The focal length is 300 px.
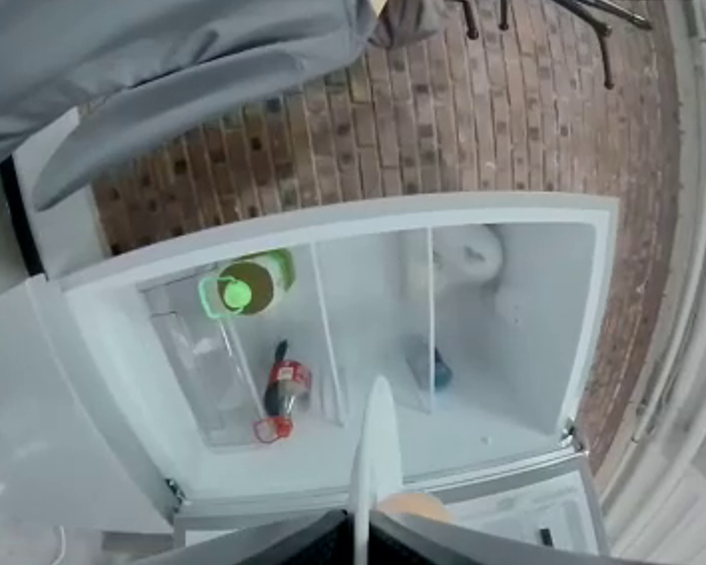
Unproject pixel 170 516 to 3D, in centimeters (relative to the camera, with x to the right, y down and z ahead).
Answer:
(-35.4, 41.5, 40.0)

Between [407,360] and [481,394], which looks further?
[407,360]

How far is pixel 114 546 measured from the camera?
61.1 cm

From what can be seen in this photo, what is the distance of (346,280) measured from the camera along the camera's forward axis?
807 mm

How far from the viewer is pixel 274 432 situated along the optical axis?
0.54 metres

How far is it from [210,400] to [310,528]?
1.954ft

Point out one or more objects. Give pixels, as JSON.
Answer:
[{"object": "plate", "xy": [371, 452]}, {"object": "egg", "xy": [419, 504]}]

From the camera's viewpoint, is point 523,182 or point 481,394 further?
point 523,182

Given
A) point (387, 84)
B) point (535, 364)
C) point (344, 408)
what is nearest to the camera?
point (535, 364)

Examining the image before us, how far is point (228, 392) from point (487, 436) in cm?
55.0

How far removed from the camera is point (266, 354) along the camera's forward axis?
0.84 m

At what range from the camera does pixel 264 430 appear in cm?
53.8

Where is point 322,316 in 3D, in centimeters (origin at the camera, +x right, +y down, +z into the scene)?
(-8.3, 8.9, 80.3)

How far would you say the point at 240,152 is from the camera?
0.80m

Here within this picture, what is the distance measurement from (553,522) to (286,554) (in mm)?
551

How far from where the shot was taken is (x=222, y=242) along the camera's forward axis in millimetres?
350

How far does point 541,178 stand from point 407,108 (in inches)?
18.02

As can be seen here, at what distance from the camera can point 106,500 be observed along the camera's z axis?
0.36 meters
